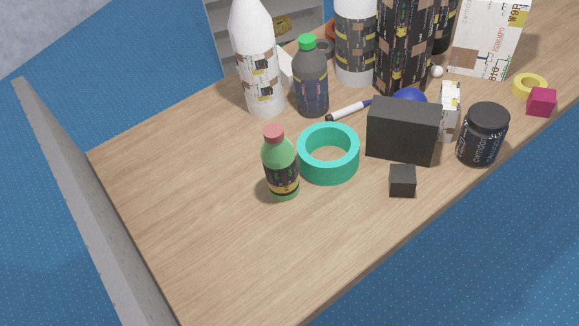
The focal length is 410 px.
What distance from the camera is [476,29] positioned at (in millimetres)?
739

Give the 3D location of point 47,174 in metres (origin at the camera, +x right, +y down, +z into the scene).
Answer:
(-1.116, 0.052, 1.889)

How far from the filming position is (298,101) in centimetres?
77.3

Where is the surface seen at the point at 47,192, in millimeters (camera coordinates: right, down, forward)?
(-1074, 131, 1818)

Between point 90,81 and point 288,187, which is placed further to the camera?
point 90,81

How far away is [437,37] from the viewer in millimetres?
837

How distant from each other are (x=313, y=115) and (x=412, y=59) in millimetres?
204

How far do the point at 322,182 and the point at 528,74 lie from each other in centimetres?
45.4

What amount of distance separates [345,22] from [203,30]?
1982 millimetres

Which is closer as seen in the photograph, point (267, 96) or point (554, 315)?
point (267, 96)

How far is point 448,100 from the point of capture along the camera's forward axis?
0.670 meters

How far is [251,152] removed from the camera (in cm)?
75.2

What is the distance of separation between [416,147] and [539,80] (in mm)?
307

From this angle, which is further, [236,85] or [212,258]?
[236,85]

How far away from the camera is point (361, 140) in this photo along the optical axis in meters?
0.740

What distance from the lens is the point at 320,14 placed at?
2.077m

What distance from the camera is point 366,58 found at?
77.6cm
